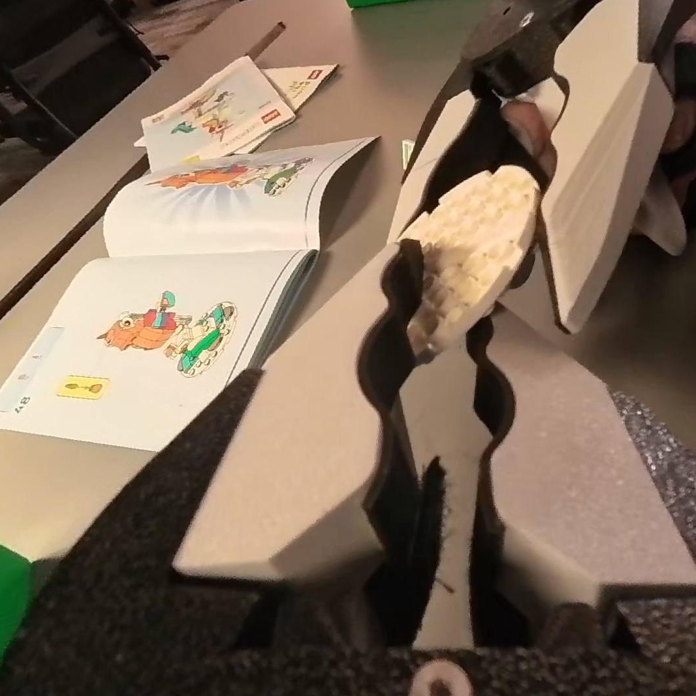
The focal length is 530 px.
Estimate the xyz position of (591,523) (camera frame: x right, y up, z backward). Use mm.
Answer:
(33, -23, -66)

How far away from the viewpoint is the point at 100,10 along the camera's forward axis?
1983 millimetres

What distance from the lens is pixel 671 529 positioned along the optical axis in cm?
6.4

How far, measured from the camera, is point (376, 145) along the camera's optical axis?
1.176ft

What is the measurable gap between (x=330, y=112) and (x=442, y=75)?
9.4 centimetres

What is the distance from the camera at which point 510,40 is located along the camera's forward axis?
16.7 cm

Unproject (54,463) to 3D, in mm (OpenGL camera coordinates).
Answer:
(-137, -55, -286)

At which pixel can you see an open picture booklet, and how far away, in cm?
[189,286], 31.8 cm

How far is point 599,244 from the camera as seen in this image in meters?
0.104

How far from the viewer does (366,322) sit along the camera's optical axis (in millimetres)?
108

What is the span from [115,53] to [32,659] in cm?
240.4

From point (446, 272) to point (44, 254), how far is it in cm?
41.7

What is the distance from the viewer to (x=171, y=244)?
0.363 meters

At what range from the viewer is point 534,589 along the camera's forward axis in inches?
2.66
